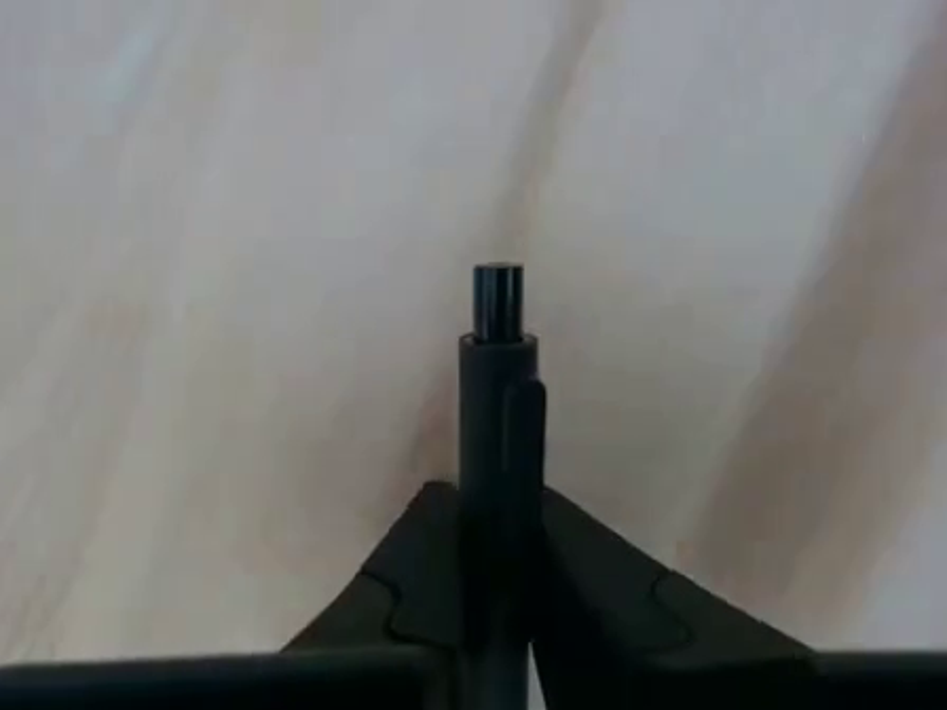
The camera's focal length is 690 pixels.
Question: Give the vertical distance between the gripper's pointing direction and the dark pen at <495, 362> in the hand-mounted camera view.
A. 0.03 m down
B. 0.03 m up
Answer: B

